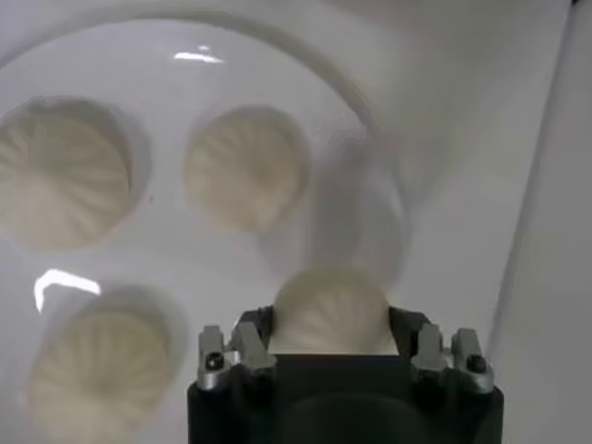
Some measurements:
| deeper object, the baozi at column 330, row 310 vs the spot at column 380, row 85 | The spot at column 380, row 85 |
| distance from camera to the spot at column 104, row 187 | 23.7 cm |
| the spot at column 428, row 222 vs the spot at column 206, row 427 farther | The spot at column 428, row 222 |
